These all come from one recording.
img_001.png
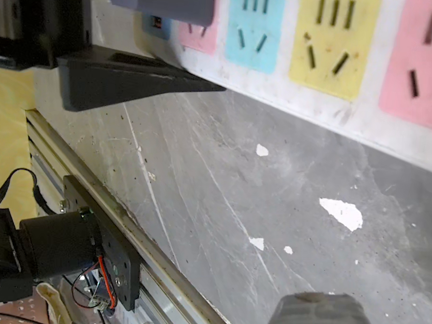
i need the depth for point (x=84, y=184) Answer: 18.3 in, roughly.
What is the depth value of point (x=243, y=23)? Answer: Around 5.8 in.
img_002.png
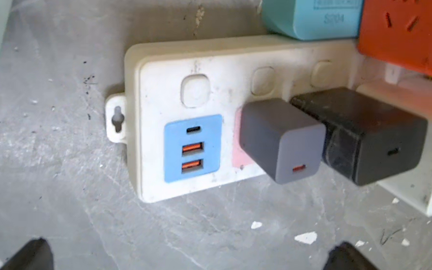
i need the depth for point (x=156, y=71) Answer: Estimated at 5.7 in.
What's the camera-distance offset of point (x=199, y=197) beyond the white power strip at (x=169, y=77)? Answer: Roughly 3.1 in farther from the camera.
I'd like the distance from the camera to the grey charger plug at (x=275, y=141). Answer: Estimated at 6.2 in.
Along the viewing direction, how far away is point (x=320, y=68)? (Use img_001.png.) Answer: Close to 4.5 in.
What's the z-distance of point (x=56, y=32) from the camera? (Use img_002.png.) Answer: Looks like 5.7 in.
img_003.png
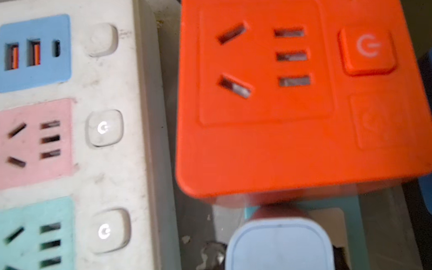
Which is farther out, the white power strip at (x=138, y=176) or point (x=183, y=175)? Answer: That would be the white power strip at (x=138, y=176).
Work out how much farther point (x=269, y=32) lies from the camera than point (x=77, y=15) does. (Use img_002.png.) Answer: 2.1 in more distance.
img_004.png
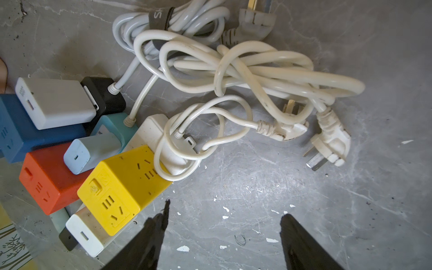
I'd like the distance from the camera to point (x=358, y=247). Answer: The camera is 7.2 in from point (x=358, y=247).
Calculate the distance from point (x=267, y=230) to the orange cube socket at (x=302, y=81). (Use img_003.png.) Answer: Straight line: 1.5 in.
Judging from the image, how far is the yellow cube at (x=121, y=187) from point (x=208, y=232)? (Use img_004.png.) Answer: I get 6.2 in.
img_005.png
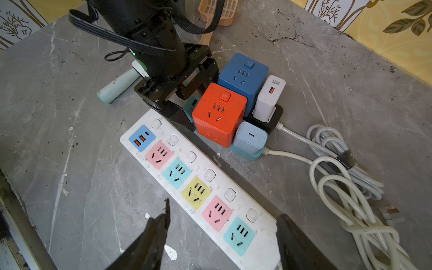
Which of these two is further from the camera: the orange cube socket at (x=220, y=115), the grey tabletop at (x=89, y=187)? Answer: That would be the grey tabletop.
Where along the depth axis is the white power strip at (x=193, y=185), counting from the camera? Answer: Roughly 9.2 in from the viewpoint.
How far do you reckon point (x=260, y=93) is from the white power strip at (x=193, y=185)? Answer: It's about 6.4 in.
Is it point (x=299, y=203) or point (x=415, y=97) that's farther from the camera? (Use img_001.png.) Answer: That would be point (x=299, y=203).
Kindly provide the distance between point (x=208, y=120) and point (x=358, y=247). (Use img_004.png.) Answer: About 9.1 in, straight-line.
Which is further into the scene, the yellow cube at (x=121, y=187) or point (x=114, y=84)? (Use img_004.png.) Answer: Point (x=114, y=84) lies farther out.
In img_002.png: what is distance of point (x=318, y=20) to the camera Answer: Close to 7.0 in.
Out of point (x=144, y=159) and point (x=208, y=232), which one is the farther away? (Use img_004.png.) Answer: Probably point (x=208, y=232).
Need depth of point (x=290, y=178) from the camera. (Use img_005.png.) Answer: 10.6 in.
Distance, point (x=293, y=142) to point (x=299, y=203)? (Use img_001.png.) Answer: Somewhere around 1.2 in.
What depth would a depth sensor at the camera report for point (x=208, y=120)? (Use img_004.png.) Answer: Close to 7.8 in.
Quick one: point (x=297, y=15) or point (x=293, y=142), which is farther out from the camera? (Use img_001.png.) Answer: Point (x=293, y=142), by depth.
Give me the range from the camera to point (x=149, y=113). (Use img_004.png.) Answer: Its depth is about 8.7 in.
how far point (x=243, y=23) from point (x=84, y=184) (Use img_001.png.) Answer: About 14.4 in, straight-line.
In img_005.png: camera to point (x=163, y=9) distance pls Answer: 5.9 in, roughly.
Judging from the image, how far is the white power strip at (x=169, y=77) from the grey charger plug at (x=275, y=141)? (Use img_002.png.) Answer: Estimated: 2.2 in.
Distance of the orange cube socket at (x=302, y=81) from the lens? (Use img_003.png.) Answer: It's about 2.6 in away.
